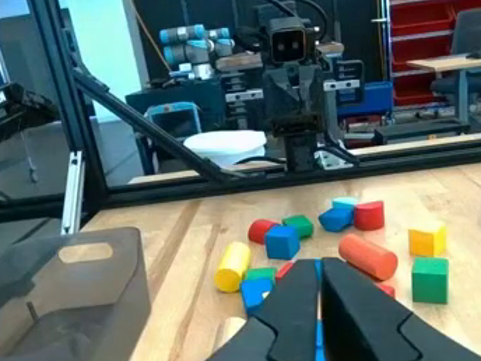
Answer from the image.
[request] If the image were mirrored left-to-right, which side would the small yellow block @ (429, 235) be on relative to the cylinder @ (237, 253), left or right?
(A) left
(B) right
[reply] (A) left
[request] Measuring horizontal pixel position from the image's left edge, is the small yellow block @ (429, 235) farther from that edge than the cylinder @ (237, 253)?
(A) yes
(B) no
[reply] (A) yes
